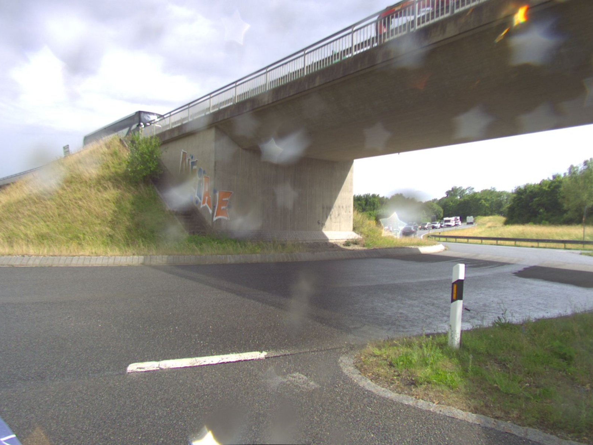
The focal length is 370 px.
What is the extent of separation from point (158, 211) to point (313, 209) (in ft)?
31.7

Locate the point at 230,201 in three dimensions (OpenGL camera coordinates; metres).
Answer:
(-3.40, 1.03, -18.82)

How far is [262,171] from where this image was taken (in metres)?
20.3

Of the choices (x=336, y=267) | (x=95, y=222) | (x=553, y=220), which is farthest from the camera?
(x=553, y=220)

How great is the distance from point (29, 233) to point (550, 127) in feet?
73.4

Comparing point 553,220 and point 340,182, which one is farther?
point 553,220

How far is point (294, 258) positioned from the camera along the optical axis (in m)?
13.3

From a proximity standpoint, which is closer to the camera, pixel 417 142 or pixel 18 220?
pixel 18 220

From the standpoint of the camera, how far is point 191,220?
59.8ft

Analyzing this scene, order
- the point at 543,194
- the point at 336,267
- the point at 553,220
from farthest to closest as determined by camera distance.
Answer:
1. the point at 543,194
2. the point at 553,220
3. the point at 336,267

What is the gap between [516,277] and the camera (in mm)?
10898

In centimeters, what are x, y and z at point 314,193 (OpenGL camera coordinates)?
(106, 176, -2319)

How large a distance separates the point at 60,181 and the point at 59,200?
2.18m

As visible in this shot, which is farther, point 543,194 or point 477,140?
point 543,194

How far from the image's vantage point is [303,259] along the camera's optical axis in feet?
44.0

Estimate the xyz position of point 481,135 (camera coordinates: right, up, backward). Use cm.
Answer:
(850, 390, -1771)

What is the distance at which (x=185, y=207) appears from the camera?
62.0ft

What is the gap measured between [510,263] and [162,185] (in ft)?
55.1

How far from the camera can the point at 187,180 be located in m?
19.9

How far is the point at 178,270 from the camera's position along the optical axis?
34.0 feet

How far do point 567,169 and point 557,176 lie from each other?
556 inches

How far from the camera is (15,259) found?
34.7ft

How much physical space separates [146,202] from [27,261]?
7.56 meters
